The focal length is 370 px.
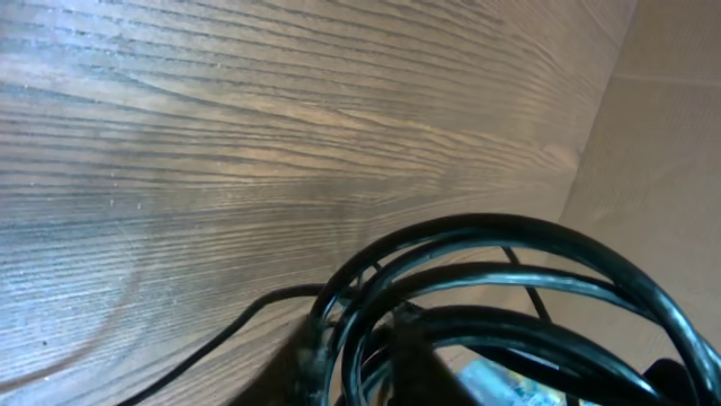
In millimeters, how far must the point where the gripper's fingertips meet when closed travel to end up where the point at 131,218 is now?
162

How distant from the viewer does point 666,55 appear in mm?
678

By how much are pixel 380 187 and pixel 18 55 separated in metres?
0.25

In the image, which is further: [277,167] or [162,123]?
[277,167]

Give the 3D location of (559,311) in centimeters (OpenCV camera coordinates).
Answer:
(45.6, 25.0, 83.9)

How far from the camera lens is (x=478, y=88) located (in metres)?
0.40

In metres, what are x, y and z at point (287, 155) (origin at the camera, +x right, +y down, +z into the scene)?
(-0.051, -0.034, 0.254)

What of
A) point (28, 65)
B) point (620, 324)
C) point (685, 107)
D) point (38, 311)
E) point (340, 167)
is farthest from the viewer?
point (620, 324)

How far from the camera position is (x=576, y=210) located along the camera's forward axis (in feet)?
2.62

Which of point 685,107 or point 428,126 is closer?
point 428,126

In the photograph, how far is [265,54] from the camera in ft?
0.72

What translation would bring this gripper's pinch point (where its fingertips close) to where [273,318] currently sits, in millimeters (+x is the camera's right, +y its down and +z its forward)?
(-71, 59, 201)

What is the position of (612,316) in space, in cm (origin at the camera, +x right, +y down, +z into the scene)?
(53.0, 23.9, 76.8)

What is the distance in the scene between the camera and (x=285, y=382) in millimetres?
62

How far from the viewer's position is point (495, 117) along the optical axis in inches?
17.67

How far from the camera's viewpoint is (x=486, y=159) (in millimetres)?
468

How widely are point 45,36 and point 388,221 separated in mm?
277

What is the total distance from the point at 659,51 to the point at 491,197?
49.8cm

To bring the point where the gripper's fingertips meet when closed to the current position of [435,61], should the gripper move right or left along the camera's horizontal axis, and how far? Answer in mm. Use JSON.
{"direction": "right", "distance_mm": 68}

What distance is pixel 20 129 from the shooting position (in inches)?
6.08

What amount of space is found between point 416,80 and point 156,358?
0.29m

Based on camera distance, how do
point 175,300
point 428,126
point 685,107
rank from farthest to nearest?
1. point 685,107
2. point 428,126
3. point 175,300

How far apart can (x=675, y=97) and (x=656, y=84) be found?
0.136 ft

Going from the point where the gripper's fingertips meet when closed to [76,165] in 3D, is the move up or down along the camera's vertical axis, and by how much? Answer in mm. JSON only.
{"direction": "up", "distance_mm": 52}

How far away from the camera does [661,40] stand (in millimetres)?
681

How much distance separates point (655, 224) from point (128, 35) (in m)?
0.87

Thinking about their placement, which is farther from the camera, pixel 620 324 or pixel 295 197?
pixel 620 324
